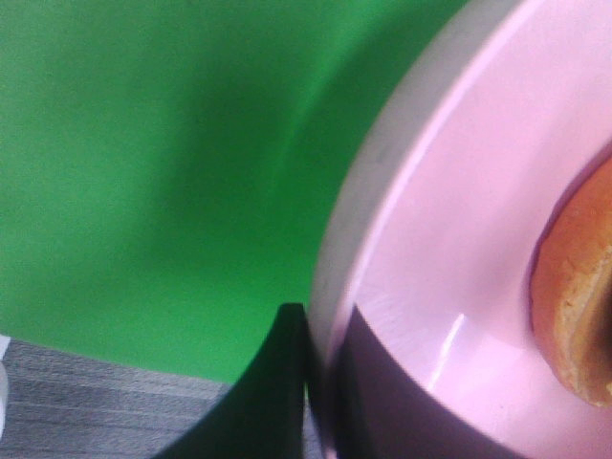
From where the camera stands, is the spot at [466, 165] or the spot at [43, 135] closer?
The spot at [466, 165].

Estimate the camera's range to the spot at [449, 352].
About 14.4 centimeters.

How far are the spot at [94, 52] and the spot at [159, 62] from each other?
About 1.9 centimeters.

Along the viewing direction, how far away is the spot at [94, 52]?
About 14.5 centimeters.

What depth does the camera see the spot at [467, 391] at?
About 14.9 centimeters.

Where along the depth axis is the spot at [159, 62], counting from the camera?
About 15.2 centimeters.

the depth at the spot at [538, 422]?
About 16.1 centimeters.

